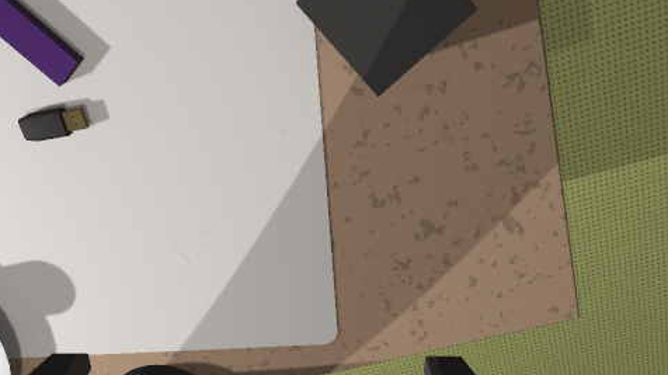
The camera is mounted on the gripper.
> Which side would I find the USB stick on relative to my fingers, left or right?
left
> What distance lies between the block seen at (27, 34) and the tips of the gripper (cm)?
28.1cm
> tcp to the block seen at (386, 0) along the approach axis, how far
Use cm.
18.4cm
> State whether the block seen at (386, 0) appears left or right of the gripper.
right
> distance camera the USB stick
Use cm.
33.0cm
